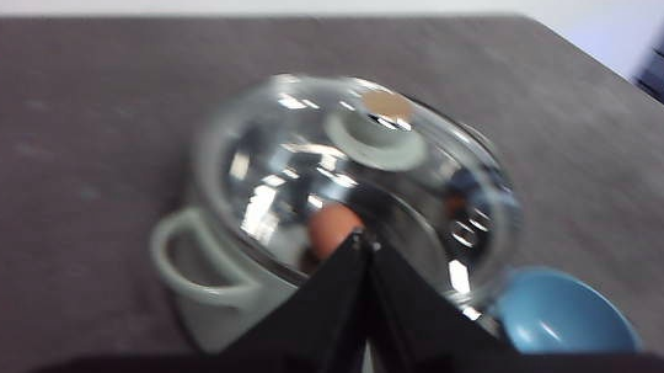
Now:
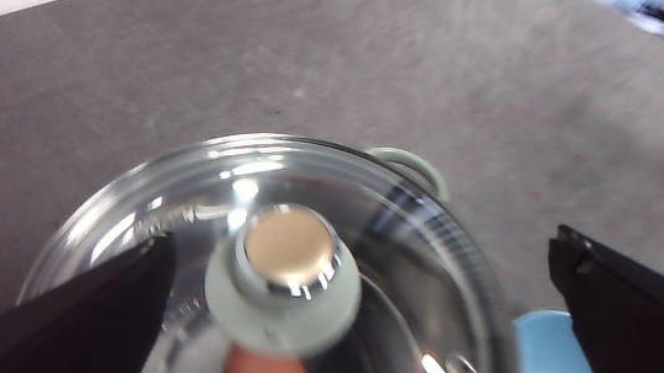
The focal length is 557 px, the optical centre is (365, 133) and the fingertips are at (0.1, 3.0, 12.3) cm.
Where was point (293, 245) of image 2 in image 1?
[388, 106]
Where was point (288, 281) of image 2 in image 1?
[380, 117]
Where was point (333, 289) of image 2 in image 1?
[405, 144]
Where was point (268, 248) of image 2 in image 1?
[375, 103]
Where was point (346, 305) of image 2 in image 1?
[407, 156]
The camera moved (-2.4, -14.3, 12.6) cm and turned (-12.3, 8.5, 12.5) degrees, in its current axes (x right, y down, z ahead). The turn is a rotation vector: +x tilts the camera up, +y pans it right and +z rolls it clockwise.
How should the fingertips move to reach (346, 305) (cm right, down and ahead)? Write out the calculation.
Same point in image 1: (407, 156)
Lens distortion: small
Without the rotation = (407, 156) rotated by (12.3, -8.5, -12.5) degrees = (315, 35)
Shift in y = 35 − 305 = -270 px
Pixels from centre = 35 − 133 = -98 px
Depth = (focal length × move down − pixels from centre × move ahead) / shift = (557 × (-14.3) − (-98) × 12.6) / (-270) = (-7965.1 − (-1234.8)) / (-270) = -6730.3 / (-270) = 24.9 cm
Right of the camera = (x − centre x) × depth / focal length = (346 − 365) × 24.9 / 557 = -0.8 cm
Down from the camera = (y − centre y) × depth / focal length = (305 − 133) × 24.9 / 557 = 7.7 cm
From the fingertips = (right, down, depth) − fingertips = (-0.8, 7.7, 24.9) − (0.1, 3.0, 12.3) = (-0.9, 4.7, 12.6) cm
If I closed now, would that point be between the fingertips? no
